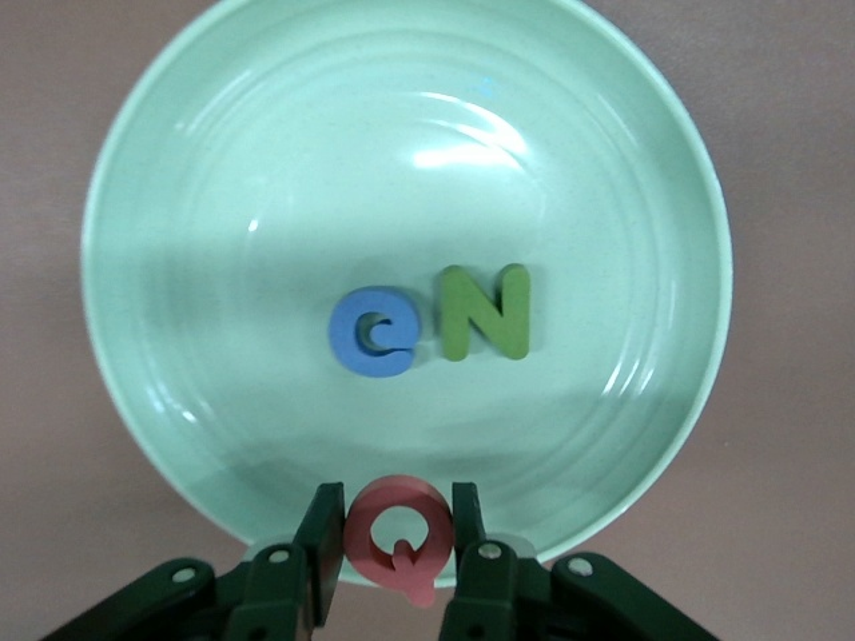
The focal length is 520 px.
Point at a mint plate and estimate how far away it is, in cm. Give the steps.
Pixel: (175, 175)
Opposite edges: (82, 280), (731, 280)
Size in the image = 731 − 82 = 649 px
Actual size ≈ 19.5 cm
Depth = focal length × actual size / size in the image = 520 × 19.5 / 649 = 15.6 cm
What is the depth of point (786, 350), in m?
0.182
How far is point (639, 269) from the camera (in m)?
0.170
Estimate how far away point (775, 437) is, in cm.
19.0
